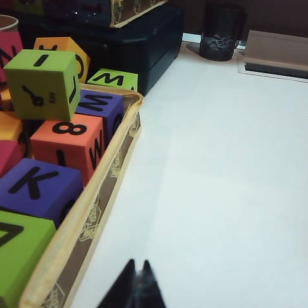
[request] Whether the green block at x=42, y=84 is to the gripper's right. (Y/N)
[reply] N.
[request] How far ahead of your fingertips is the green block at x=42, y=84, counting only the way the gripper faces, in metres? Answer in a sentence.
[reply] The green block at x=42, y=84 lies ahead of the gripper tips, along the gripper axis, by 0.195 metres.
